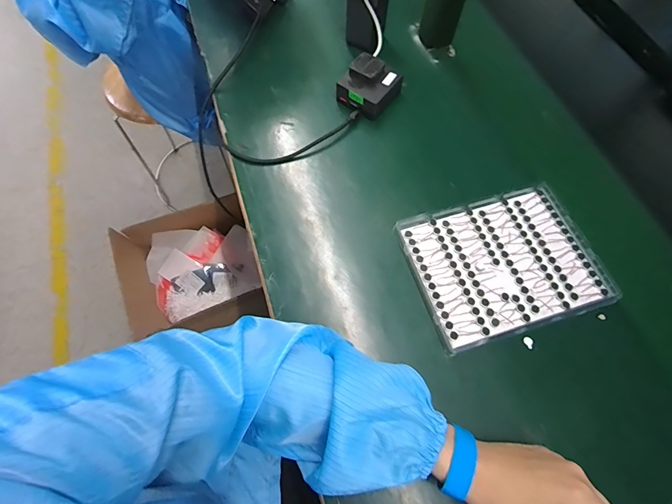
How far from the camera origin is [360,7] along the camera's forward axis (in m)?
0.546

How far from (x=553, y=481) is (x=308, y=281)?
290 millimetres

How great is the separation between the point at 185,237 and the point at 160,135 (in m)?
0.586

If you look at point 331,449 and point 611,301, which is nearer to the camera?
point 331,449

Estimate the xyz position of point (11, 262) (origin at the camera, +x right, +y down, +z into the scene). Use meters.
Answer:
(-1.040, 0.032, 1.186)

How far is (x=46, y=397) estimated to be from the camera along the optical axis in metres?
0.223

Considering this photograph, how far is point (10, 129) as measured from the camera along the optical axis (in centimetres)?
146.6

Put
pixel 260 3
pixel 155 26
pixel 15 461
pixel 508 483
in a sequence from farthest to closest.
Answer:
pixel 155 26 > pixel 260 3 > pixel 508 483 > pixel 15 461

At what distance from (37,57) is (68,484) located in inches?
78.45

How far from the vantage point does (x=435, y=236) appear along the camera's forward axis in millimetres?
457

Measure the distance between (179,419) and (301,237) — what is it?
0.248 meters

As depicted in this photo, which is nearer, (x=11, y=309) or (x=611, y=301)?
(x=611, y=301)

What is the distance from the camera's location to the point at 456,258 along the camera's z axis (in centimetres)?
44.7

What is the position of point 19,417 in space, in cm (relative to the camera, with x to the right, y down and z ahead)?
(-17.7, 9.2, 20.7)

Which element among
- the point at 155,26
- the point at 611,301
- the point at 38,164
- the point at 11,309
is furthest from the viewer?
the point at 38,164

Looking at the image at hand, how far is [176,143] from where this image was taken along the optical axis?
4.530ft

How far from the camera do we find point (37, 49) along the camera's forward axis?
5.155ft

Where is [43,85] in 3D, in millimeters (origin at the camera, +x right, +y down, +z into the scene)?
(-1199, -681, 1514)

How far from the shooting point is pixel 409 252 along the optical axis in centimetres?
44.3

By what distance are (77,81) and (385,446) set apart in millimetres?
1701

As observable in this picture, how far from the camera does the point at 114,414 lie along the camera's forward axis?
244 millimetres

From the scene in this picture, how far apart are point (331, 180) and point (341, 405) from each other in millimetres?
630

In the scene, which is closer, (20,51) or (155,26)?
(155,26)
